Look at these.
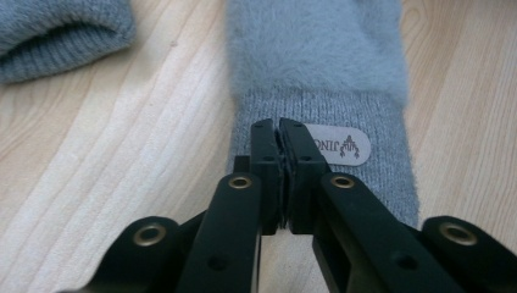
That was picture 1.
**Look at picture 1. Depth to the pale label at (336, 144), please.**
The depth is 112mm.

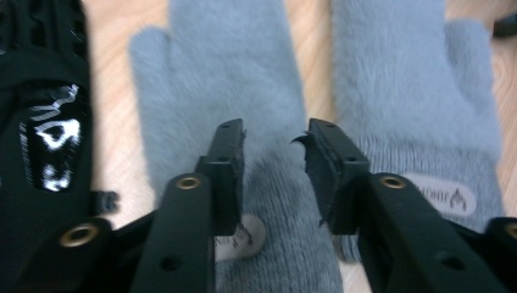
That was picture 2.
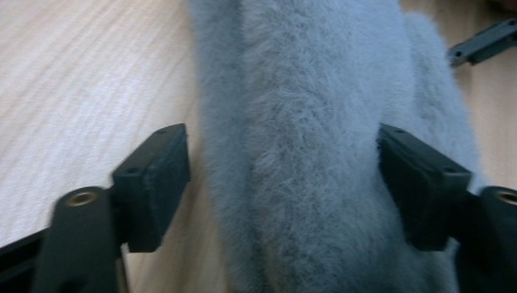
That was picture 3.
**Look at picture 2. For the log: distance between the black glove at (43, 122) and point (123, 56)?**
Around 65mm, point to point.

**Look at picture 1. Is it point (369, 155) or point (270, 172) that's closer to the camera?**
It's point (270, 172).

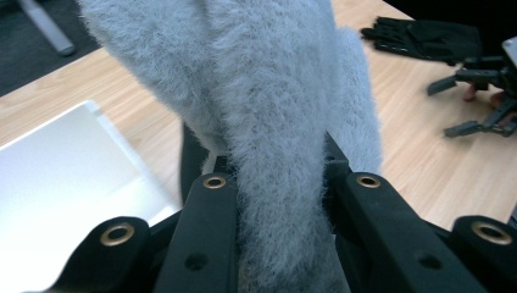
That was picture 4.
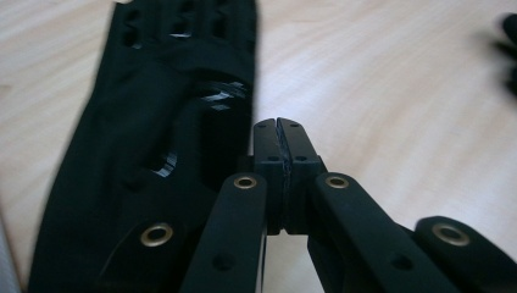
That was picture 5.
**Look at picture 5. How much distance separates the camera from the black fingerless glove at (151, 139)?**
The black fingerless glove at (151, 139) sits about 132mm away.

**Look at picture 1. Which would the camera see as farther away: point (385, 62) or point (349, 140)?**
Farther: point (385, 62)

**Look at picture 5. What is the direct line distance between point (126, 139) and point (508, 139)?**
About 211mm, straight-line.

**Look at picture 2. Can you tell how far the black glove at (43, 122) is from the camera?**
Maybe 142mm.

